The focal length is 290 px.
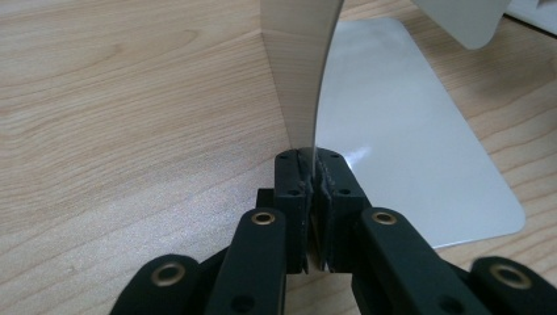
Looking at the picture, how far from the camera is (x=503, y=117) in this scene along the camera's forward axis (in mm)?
139

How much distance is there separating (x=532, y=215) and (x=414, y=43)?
10.7cm

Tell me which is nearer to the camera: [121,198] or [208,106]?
[121,198]

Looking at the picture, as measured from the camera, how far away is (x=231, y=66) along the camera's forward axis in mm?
152

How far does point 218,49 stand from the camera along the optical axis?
0.519ft

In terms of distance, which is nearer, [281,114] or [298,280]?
[298,280]

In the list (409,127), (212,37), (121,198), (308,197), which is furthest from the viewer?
(212,37)

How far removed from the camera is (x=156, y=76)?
0.145 m

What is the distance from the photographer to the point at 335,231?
0.075 metres

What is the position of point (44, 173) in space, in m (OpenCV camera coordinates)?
(-0.095, 0.007, 0.114)

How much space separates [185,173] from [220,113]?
3.4 cm

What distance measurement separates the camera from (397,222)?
0.222 feet

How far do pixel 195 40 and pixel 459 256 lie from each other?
0.164 m

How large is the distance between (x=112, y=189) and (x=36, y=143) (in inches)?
1.73

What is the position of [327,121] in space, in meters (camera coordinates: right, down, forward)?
(0.024, -0.017, 0.133)

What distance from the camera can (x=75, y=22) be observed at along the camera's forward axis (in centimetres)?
16.6

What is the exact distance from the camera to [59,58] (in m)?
0.150

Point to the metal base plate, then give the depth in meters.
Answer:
(406,151), 0.125 meters
